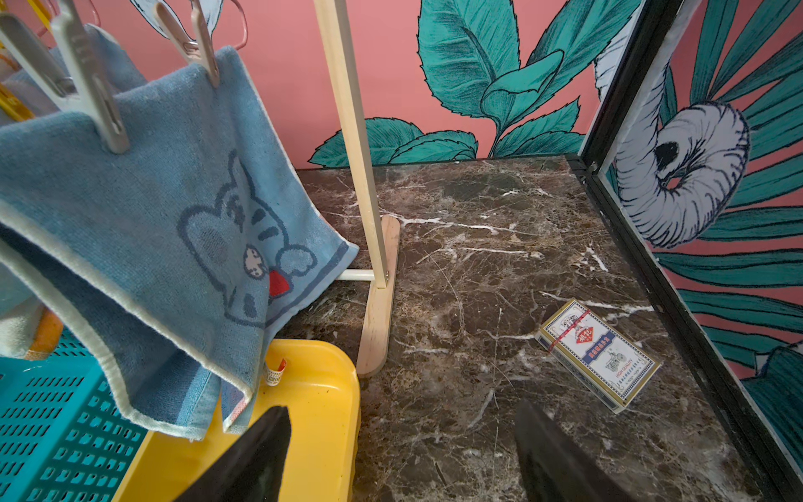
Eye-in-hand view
the small printed box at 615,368 depth along approach from the jaw tips: 0.13 m
jaw tip to the basket at 68,440 distance: 0.25 m
